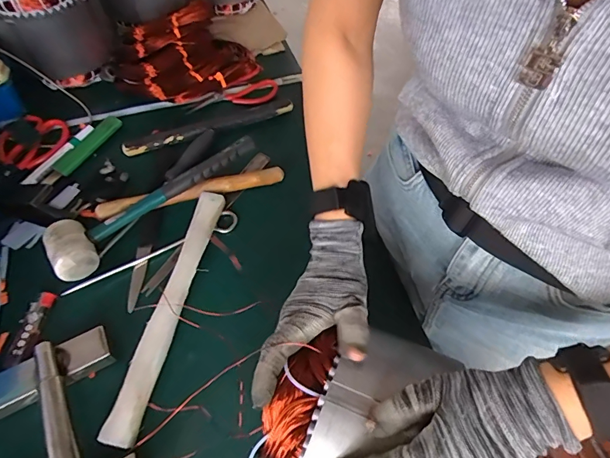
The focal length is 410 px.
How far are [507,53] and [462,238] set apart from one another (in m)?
0.202

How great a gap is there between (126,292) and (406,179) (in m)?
0.361

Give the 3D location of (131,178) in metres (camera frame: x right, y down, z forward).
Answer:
(-0.243, -0.073, 0.594)

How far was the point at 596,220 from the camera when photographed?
0.248 m

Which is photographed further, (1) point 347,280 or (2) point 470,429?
(1) point 347,280

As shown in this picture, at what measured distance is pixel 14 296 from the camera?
0.515 m

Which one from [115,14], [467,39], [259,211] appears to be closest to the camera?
[467,39]

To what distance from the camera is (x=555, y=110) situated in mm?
190

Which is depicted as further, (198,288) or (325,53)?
(198,288)

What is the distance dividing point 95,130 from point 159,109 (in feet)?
0.325

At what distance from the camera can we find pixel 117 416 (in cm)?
43.3

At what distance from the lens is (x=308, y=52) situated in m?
0.371

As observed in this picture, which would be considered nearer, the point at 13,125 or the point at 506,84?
the point at 506,84

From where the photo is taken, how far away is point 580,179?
24.6 cm

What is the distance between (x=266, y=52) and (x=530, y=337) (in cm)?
62.9

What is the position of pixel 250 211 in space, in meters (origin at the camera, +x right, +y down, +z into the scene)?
(-0.074, -0.025, 0.577)

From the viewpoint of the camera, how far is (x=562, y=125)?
7.55 inches

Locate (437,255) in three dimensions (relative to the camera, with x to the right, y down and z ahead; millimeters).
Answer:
(138, 27, 422)

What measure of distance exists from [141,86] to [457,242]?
535 mm

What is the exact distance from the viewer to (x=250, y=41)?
30.30 inches

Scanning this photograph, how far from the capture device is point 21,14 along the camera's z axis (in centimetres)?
57.8

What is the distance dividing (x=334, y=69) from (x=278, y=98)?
317 mm

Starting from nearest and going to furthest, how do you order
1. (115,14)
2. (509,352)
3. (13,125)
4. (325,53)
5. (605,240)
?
(605,240)
(325,53)
(509,352)
(13,125)
(115,14)
